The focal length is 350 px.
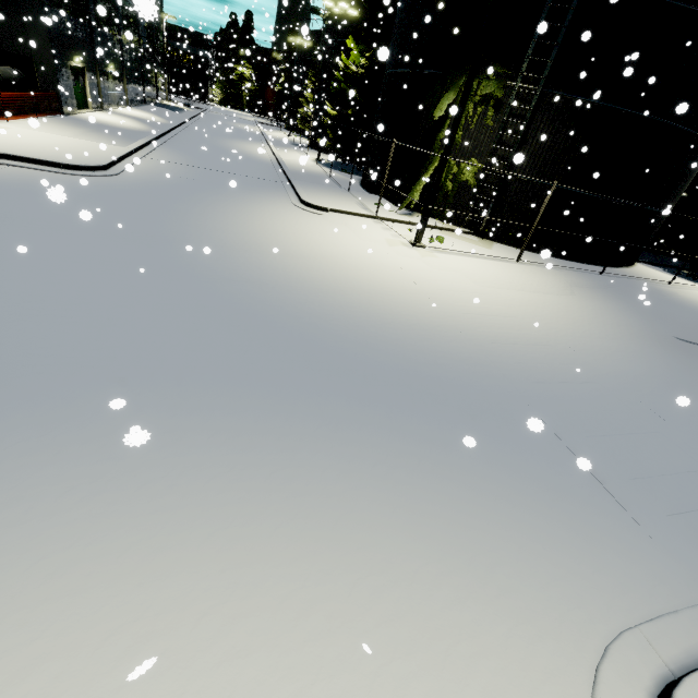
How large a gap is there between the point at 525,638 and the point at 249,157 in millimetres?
27206

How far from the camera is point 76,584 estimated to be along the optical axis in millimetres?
2799

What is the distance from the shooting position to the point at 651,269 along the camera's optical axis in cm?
2020

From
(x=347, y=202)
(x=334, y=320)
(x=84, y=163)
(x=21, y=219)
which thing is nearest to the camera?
(x=334, y=320)

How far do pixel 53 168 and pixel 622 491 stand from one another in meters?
17.5

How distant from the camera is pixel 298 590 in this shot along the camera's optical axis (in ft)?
10.1

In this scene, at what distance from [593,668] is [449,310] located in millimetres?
7181

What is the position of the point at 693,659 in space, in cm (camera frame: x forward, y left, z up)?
(324, -319, -288)

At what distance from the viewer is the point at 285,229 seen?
39.1 ft

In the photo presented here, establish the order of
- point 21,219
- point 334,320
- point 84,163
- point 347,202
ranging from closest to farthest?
1. point 334,320
2. point 21,219
3. point 84,163
4. point 347,202

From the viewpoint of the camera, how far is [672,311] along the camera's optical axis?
1391 centimetres

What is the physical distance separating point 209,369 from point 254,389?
2.58 feet

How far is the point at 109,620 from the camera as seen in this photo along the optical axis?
2666 mm

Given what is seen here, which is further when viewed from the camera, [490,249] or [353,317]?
[490,249]

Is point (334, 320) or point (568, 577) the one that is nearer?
point (568, 577)

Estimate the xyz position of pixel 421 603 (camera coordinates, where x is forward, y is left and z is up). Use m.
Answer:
(3.21, -0.67, -2.34)

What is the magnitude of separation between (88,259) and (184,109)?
50.4 metres

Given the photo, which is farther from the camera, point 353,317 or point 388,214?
point 388,214

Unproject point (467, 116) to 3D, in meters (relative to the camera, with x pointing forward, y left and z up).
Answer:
(15.68, -5.32, 10.46)

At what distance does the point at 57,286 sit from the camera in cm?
621

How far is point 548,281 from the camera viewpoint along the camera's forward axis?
13.2m

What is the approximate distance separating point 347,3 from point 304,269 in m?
26.1

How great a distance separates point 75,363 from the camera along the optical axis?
4.76m
